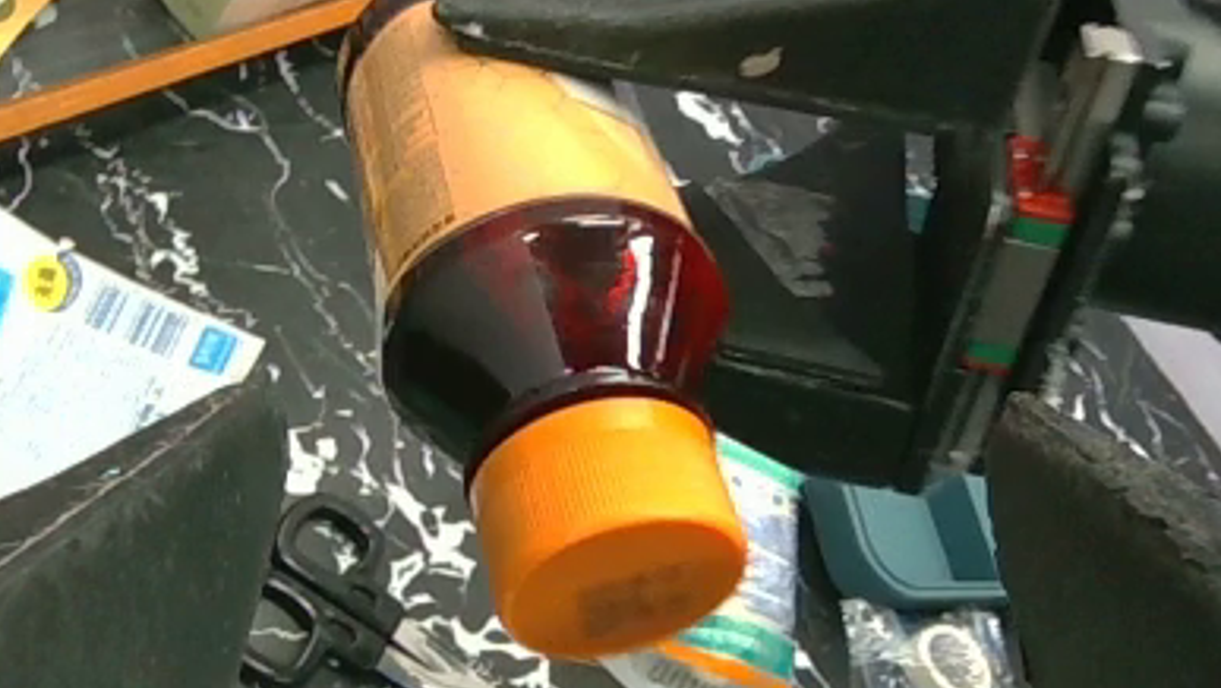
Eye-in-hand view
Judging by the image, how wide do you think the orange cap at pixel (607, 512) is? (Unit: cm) approx. 2.5 centimeters
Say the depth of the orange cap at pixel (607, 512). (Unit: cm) approx. 12.0 centimeters
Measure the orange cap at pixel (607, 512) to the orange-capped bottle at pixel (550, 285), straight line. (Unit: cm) approx. 2.8 centimeters
